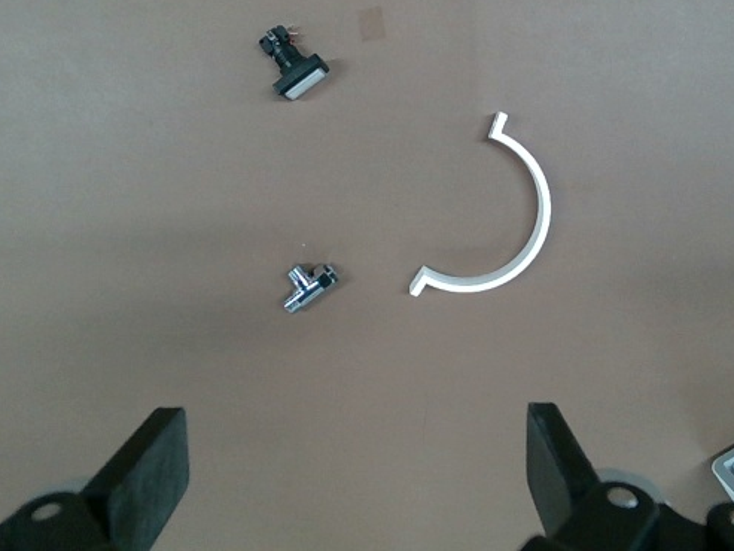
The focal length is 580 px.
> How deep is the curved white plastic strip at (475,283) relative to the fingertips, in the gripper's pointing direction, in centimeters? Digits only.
39.5
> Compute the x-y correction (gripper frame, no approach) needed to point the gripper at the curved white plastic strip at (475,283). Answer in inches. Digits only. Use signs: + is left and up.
(-3.4, -2.1)
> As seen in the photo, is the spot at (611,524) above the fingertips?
no
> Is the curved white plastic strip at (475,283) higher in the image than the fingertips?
yes
